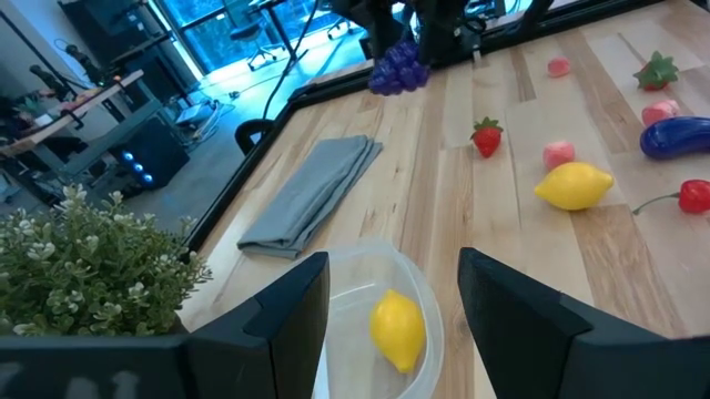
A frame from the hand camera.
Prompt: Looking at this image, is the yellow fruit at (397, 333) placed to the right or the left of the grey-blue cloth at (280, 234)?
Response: right

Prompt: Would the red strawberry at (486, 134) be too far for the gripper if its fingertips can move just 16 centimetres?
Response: yes

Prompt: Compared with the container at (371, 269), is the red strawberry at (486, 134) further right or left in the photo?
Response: right

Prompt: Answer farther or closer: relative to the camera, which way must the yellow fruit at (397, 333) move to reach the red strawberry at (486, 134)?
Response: farther

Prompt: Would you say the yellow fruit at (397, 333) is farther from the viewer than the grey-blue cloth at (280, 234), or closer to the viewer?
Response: closer

